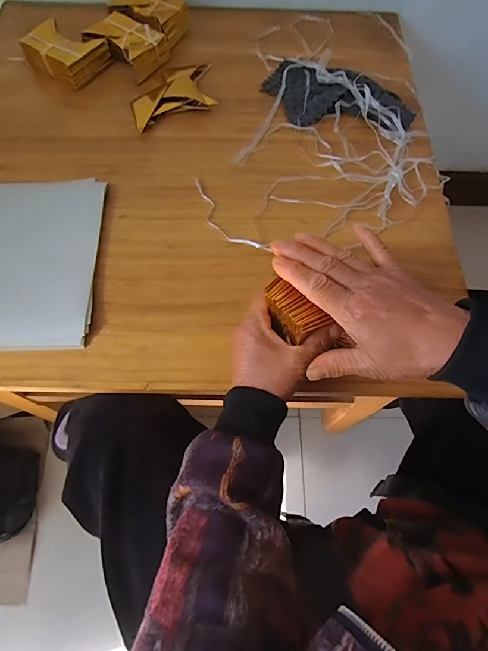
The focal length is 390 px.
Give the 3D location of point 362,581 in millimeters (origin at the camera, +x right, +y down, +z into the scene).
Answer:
(90, 194, 295)

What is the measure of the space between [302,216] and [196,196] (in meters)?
0.14

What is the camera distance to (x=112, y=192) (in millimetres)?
491

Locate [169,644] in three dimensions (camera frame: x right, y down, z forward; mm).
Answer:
(-44, 187, 228)

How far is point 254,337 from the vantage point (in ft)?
1.12

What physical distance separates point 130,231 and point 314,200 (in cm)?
23.0

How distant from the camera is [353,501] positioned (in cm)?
76.9

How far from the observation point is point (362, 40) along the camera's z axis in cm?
61.6

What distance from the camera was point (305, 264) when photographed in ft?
1.02

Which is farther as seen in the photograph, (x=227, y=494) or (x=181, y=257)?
(x=181, y=257)

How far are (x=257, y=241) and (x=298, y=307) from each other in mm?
171

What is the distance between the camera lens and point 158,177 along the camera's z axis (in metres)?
0.50

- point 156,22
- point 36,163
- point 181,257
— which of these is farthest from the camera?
point 156,22

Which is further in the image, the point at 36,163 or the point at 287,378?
the point at 36,163

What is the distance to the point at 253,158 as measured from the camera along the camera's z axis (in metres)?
0.52

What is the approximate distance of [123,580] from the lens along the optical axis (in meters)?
0.35

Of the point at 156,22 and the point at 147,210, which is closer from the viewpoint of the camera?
the point at 147,210

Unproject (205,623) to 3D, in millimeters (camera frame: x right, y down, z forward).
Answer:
(-23, 179, 233)

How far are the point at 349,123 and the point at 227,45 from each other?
0.794ft

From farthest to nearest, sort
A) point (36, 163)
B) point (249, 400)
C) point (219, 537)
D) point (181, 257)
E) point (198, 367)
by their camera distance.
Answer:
point (36, 163), point (181, 257), point (198, 367), point (249, 400), point (219, 537)

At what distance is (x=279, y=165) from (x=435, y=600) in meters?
0.48

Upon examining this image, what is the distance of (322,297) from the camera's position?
0.30m

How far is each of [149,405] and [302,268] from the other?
22.0 cm
